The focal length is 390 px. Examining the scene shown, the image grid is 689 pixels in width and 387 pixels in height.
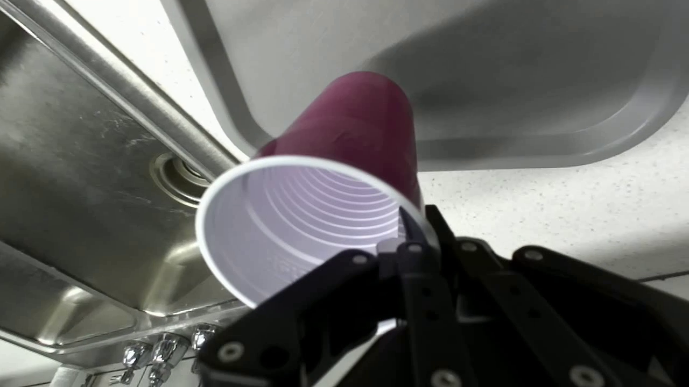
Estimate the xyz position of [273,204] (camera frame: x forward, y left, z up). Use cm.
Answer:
(19.2, 3.7, -0.8)

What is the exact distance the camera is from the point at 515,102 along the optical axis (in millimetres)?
268

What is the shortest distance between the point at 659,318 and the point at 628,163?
251 millimetres

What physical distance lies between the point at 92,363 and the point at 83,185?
469mm

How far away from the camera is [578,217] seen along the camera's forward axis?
0.345m

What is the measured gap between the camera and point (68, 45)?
0.282 m

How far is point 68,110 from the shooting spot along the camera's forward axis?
49.5 centimetres

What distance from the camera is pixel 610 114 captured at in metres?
0.265

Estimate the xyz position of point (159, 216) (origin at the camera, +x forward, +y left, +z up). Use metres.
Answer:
(0.636, 0.306, -0.044)

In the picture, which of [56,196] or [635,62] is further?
[56,196]

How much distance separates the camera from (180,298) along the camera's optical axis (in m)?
0.636

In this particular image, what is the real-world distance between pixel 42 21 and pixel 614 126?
0.397m

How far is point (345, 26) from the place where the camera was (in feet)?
0.801

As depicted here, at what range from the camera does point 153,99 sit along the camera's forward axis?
308 millimetres

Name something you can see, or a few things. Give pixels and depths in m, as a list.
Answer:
- grey tray (302, 53): 0.261 m

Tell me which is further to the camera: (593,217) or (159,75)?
(593,217)

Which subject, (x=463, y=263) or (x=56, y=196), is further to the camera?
(x=56, y=196)

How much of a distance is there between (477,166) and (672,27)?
135 millimetres
